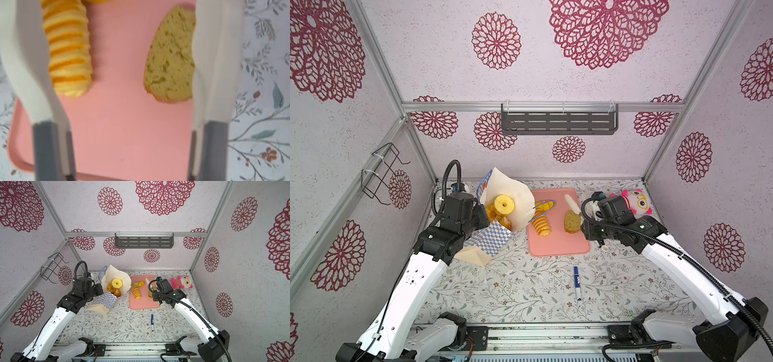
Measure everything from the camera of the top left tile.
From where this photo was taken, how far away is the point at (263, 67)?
About 12.9 inches from the camera.

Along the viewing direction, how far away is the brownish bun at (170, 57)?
Roughly 12.4 inches.

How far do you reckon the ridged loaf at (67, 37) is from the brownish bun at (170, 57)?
Around 5.1 inches, point to point.

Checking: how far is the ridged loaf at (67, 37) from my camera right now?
12.4 inches from the camera.

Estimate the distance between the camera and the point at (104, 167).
12.2 inches, roughly.

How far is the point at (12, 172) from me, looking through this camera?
The point at (12, 172) sits about 12.7 inches away.

